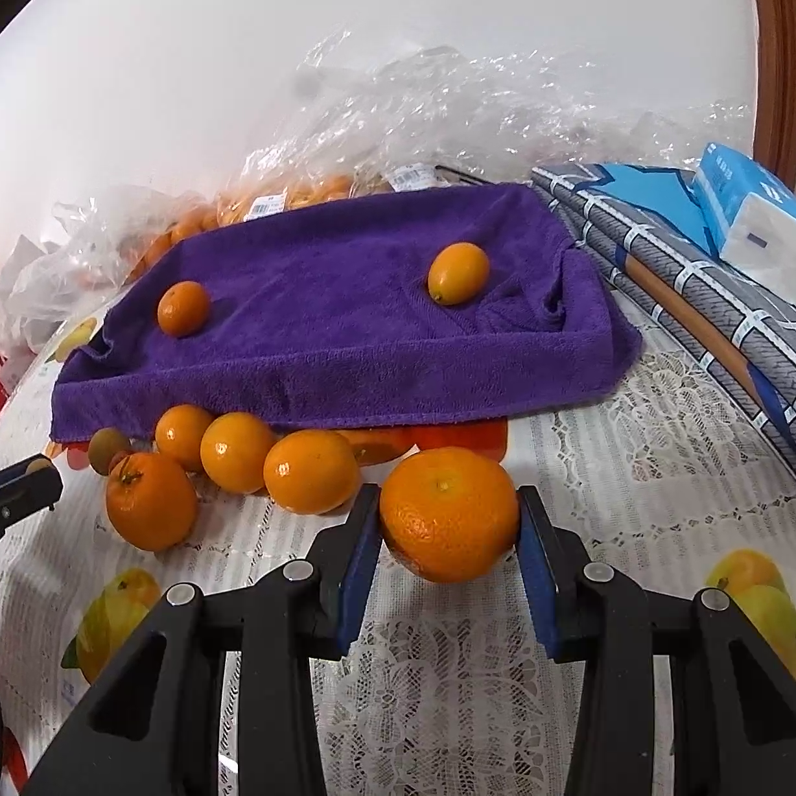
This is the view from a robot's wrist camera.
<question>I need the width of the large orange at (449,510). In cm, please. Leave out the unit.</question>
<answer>3.7</answer>
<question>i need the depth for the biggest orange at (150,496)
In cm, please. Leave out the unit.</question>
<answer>11.7</answer>
